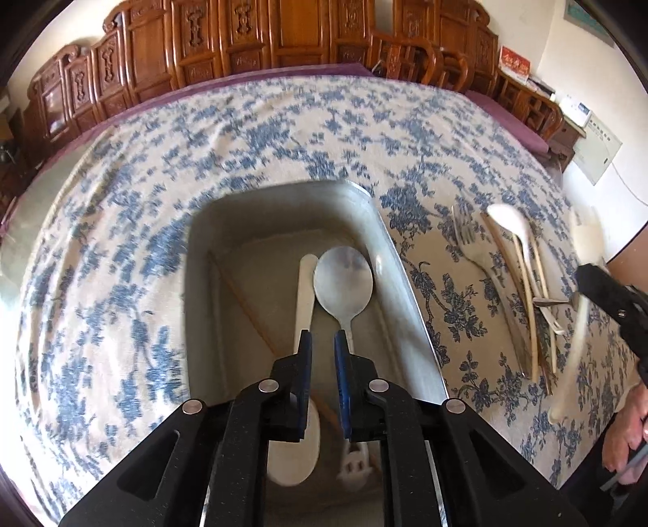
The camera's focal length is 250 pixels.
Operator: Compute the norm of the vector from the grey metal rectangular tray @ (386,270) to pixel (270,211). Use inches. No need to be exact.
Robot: 4 in
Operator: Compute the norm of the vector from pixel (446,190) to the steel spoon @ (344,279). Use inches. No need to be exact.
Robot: 7 in
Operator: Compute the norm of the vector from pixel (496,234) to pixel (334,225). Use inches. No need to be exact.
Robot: 7 in
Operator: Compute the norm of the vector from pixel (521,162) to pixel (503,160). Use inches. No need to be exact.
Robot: 3 in
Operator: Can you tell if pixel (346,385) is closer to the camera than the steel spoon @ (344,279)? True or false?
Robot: true
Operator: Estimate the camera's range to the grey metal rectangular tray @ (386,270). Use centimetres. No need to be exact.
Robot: 15 cm
